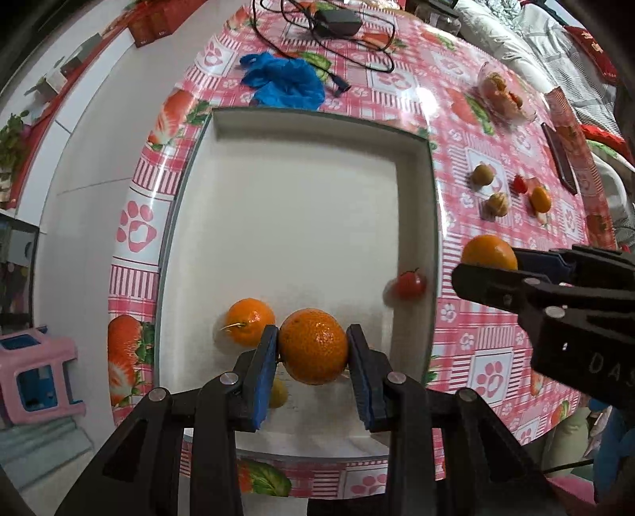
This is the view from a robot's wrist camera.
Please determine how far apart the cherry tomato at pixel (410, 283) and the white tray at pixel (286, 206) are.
Just about 12.0 cm.
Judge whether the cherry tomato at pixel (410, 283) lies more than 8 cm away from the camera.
yes
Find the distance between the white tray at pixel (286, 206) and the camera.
Close to 20.0 cm.
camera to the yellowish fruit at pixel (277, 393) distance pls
The camera is 16.1 cm from the yellowish fruit at pixel (277, 393).
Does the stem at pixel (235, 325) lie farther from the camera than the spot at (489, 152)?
no
